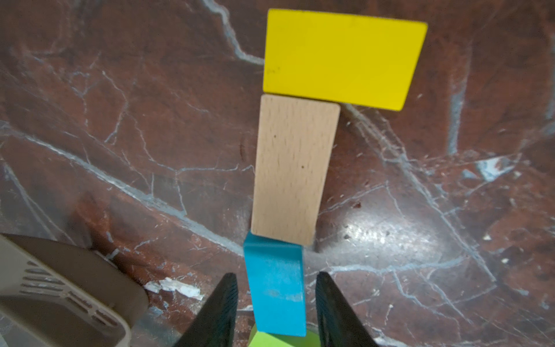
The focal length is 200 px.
gripper move toward the blue block = Left 0.1 cm / down 0.6 cm / forward 0.2 cm
